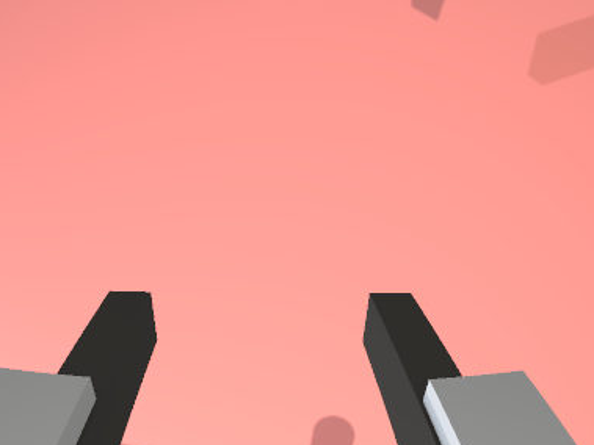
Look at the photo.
In the actual world, pixel <336, 246> is how far from pixel <235, 143>? A rough figure will do. About 3 inches apart.
In the actual world, pixel <577, 237> is how far from pixel <456, 201>? A rough figure will do. About 3 inches apart.
In the actual world, pixel <149, 257> is how far from pixel <412, 10>? A rough figure will do. About 8 inches apart.
